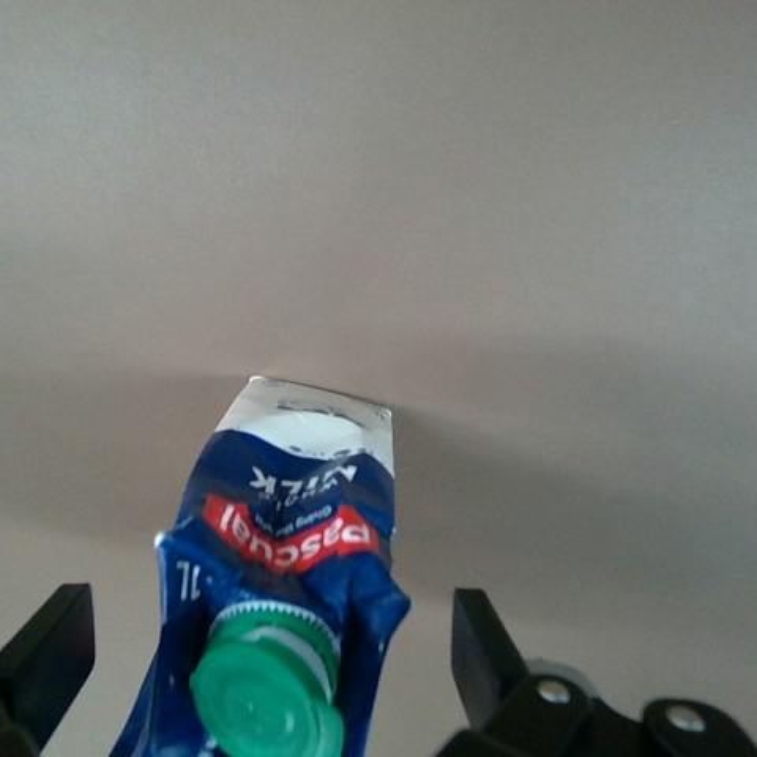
1. What's the spacing between the jaw tips and the carton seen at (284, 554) in millimeters?
13 millimetres
